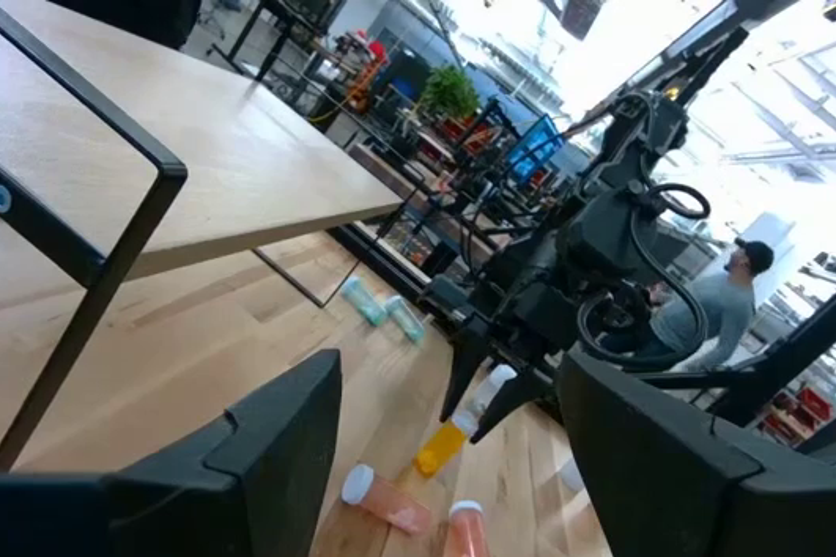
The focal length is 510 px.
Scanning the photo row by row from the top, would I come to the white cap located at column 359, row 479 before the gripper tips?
No.
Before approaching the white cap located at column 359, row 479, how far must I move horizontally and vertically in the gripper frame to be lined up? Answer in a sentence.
The in-plane displacement from the gripper axis to the white cap located at column 359, row 479 amounts to 4.7 centimetres left and 18.3 centimetres down.
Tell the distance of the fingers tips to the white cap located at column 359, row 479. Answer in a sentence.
The white cap located at column 359, row 479 is located 26.2 centimetres from the end effector's fingertips.
